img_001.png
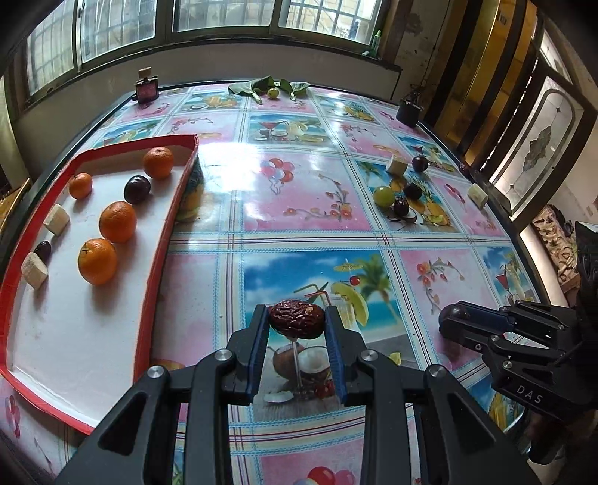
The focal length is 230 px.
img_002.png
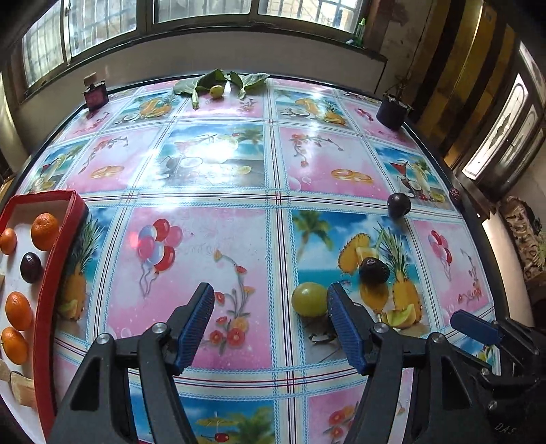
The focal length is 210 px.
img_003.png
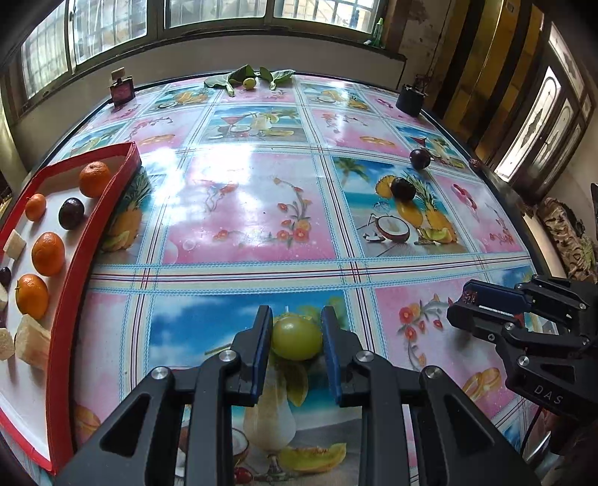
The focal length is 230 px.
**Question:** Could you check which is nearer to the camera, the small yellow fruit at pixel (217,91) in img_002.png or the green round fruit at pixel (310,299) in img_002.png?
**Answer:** the green round fruit

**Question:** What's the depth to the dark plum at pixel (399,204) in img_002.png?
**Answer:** 18.6 centimeters

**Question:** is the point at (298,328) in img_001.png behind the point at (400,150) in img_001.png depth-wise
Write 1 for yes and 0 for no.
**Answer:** 0

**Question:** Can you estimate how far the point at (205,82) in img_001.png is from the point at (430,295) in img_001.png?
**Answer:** 67.1 centimeters

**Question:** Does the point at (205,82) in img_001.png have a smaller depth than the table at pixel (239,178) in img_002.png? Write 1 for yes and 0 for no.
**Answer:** 0

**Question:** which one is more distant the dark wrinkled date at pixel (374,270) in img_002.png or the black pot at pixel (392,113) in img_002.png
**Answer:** the black pot

